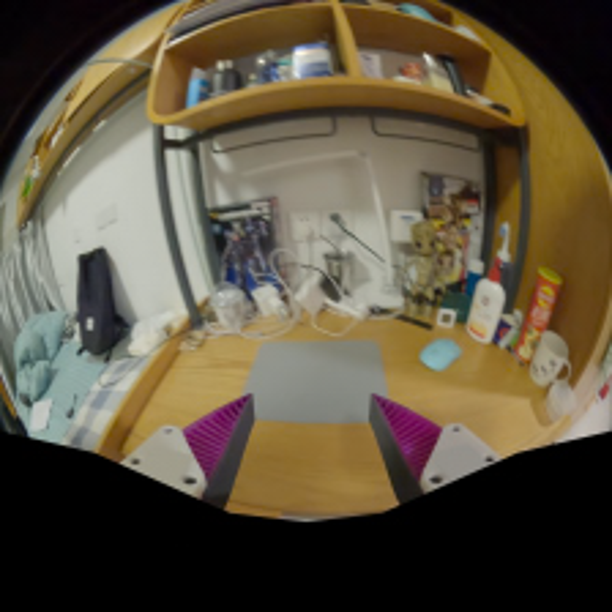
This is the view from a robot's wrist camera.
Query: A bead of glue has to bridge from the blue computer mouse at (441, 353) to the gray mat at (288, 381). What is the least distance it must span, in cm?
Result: 7.7
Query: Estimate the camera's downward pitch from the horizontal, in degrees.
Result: 30
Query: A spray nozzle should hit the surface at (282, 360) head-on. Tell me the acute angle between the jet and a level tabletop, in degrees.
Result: 89
